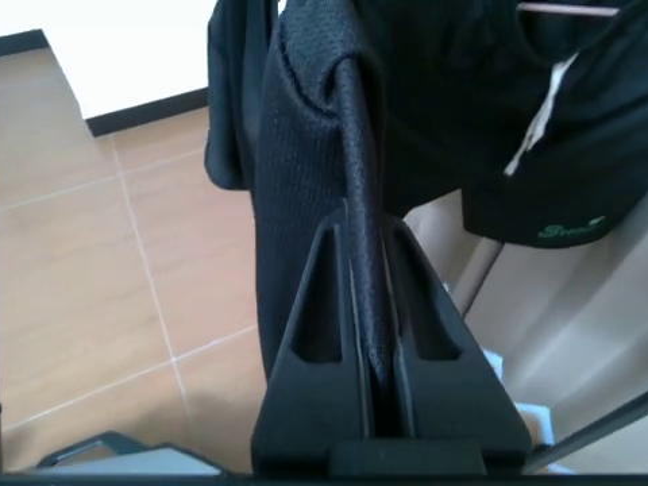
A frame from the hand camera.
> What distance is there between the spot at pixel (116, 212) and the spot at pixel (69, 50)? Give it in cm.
Somewhere around 60 cm.
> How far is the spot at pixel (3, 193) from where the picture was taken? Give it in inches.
60 in, roughly.
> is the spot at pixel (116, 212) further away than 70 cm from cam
yes
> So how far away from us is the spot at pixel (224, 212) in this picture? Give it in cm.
The depth is 149 cm.
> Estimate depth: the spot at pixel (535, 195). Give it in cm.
61 cm from the camera.
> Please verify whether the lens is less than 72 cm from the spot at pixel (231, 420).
no
